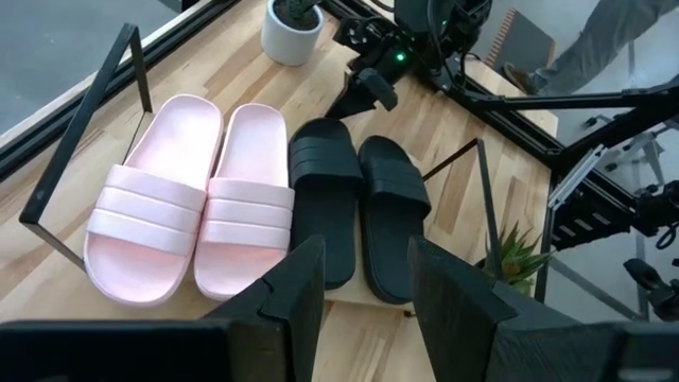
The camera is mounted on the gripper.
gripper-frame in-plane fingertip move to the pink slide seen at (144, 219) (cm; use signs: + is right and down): (-20.2, 8.1)
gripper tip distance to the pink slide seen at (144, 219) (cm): 30.0
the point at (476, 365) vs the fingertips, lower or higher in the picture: lower
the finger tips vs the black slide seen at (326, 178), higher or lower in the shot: lower
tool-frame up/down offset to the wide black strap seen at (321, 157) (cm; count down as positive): 5.0
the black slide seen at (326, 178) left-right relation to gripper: left
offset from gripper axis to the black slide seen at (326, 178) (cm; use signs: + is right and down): (-3.1, 7.2)
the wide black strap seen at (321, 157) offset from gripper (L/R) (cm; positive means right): -3.7
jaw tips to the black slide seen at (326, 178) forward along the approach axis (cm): 30.9
